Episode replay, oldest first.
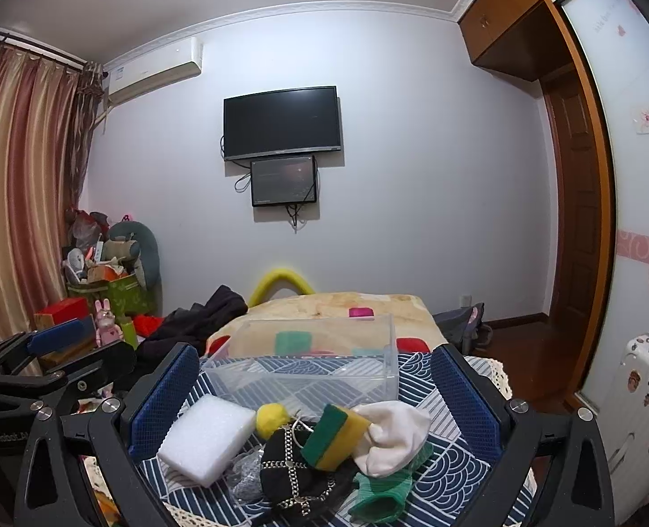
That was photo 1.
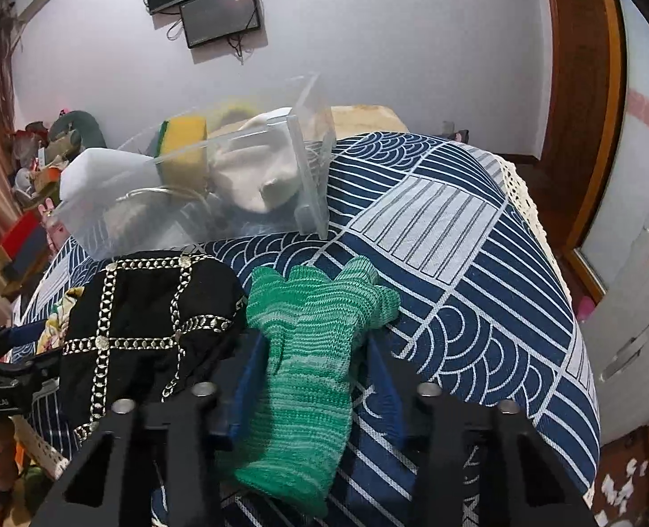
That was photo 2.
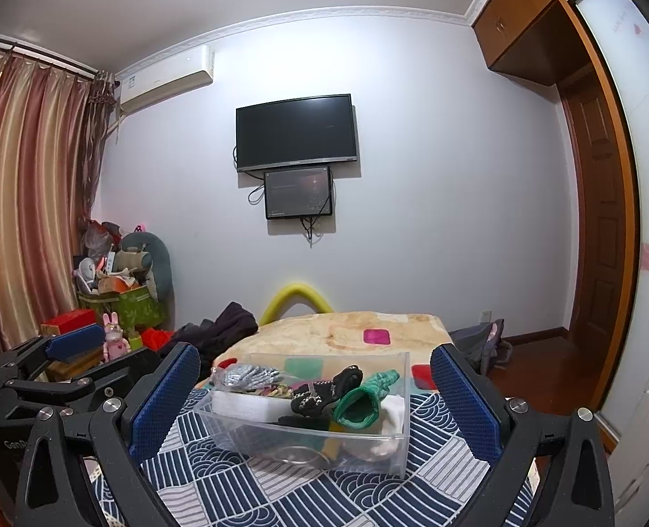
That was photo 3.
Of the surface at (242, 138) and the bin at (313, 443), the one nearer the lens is the bin at (313, 443).
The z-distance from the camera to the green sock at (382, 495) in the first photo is 0.16 m.
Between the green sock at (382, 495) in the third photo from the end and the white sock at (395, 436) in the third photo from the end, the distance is 0.06 m.
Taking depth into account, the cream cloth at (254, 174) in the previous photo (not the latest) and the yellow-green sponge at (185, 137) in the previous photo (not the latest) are 0.06 m apart.
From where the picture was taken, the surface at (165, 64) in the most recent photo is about 1.40 m away.
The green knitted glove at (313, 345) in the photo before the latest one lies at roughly 0.10 m from the camera.
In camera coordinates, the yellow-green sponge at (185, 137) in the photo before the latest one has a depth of 0.14 m.
